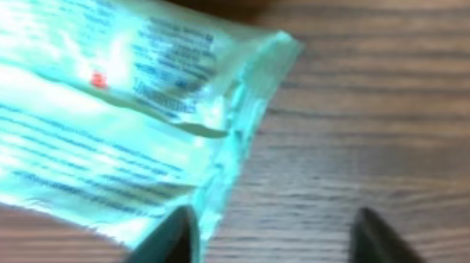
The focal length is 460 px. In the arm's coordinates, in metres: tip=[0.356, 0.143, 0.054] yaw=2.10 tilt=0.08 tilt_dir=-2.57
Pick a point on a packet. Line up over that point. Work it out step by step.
Packet: pixel (47, 93)
Spot straight below the gripper: (273, 103)
Offset right in the image ≈ -0.062 m
Offset up in the image ≈ 0.014 m
Image right, in the arm's axes = (cos(yaw), sin(yaw)) = (cos(2.10), sin(2.10)) = (-0.505, 0.863)
Image up, in the arm's axes = (-sin(yaw), cos(yaw)) = (-0.863, -0.505)
Move = offset right × image right + offset up × image up = -0.062 × (-0.505, 0.863) + 0.014 × (-0.863, -0.505) = (0.019, -0.061) m
Target = tip + move = (0.356, 0.143) + (0.019, -0.061) = (0.375, 0.082) m
Distance to move = √(0.019² + (-0.061)²) = 0.064 m
Lined up to begin with (within 0.02 m)? 0.064 ≥ 0.02, so no
